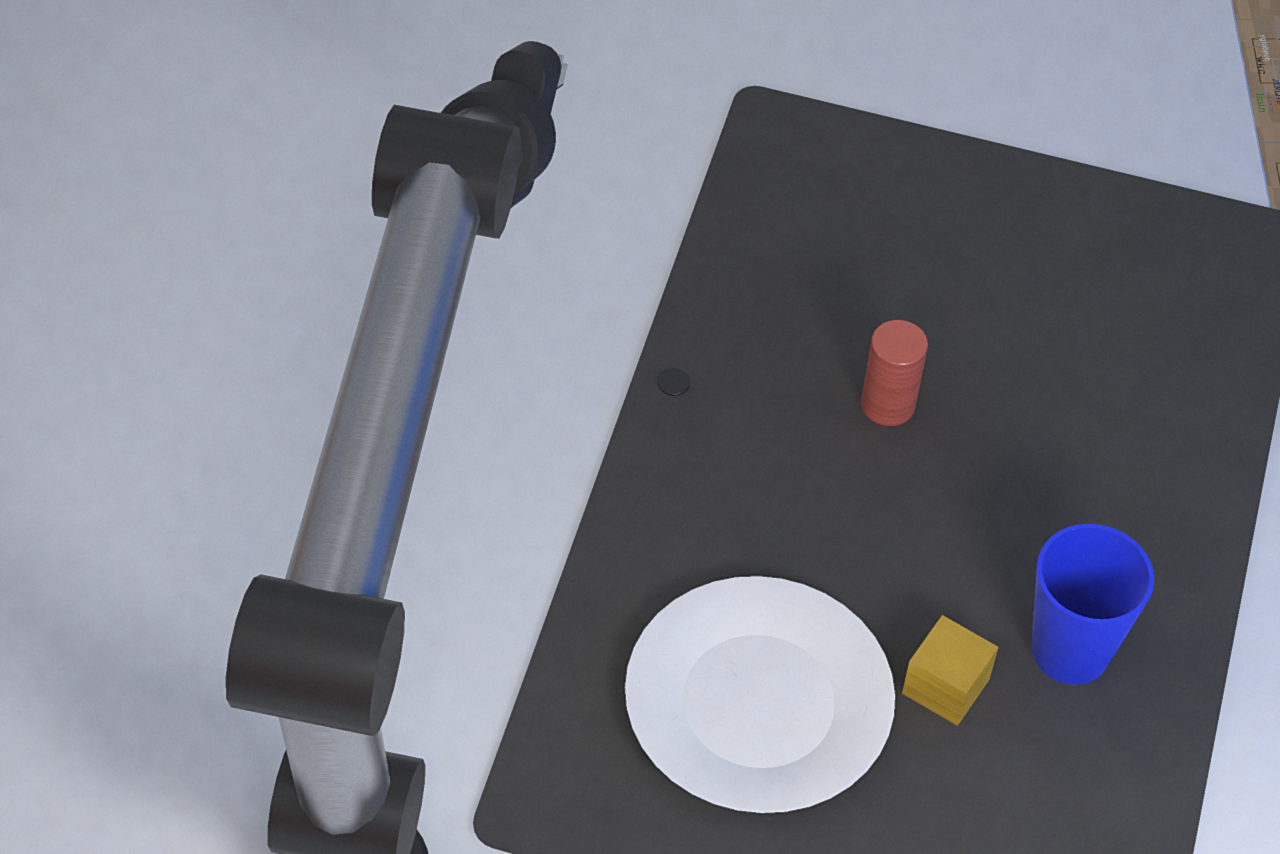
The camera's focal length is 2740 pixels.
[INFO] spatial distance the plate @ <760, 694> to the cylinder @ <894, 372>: 0.24 metres
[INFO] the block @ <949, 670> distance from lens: 1.74 metres
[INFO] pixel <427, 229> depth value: 1.59 metres
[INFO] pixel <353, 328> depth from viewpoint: 1.93 metres
